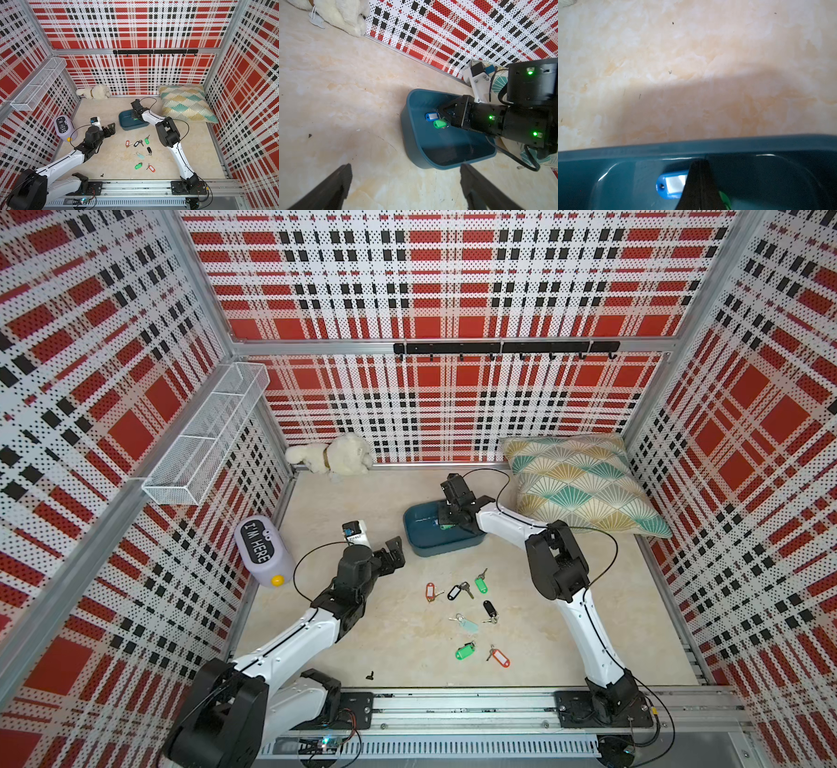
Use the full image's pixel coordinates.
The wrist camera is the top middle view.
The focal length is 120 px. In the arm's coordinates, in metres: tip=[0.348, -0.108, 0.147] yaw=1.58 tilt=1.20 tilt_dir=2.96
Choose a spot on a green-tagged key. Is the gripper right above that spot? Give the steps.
Green-tagged key: at (439, 124)
Going straight down, the gripper lands at: (368, 189)
Gap right in the picture ≈ 0.167 m
Gap up in the picture ≈ 0.147 m
Picture right, in the arm's axes = (cos(yaw), sin(yaw)) = (cos(1.58), sin(1.58)) = (-0.009, 1.000)
Picture up, in the arm's axes = (-sin(yaw), cos(yaw)) = (-1.000, -0.009)
Move = gap right × picture right + gap up × picture up = 0.167 × (-0.009, 1.000) + 0.147 × (-1.000, -0.009) = (-0.149, 0.166) m
Target = tip + move = (0.348, -0.108) + (-0.149, 0.166) = (0.199, 0.058) m
Distance to move = √((-0.149)² + 0.166²) = 0.223 m
Lined up (within 0.02 m)? 0.223 ≥ 0.02, so no
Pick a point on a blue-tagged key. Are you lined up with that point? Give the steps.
Blue-tagged key: at (430, 116)
Going straight down, the gripper lands at: (368, 189)
Gap right in the picture ≈ 0.138 m
Gap up in the picture ≈ 0.161 m
Picture right, in the arm's axes = (cos(yaw), sin(yaw)) = (cos(1.58), sin(1.58)) = (-0.009, 1.000)
Picture up, in the arm's axes = (-sin(yaw), cos(yaw)) = (-1.000, -0.009)
Move = gap right × picture right + gap up × picture up = 0.138 × (-0.009, 1.000) + 0.161 × (-1.000, -0.009) = (-0.162, 0.137) m
Target = tip + move = (0.348, -0.108) + (-0.162, 0.137) = (0.186, 0.029) m
Distance to move = √((-0.162)² + 0.137²) = 0.212 m
Lined up (within 0.02 m)? 0.212 ≥ 0.02, so no
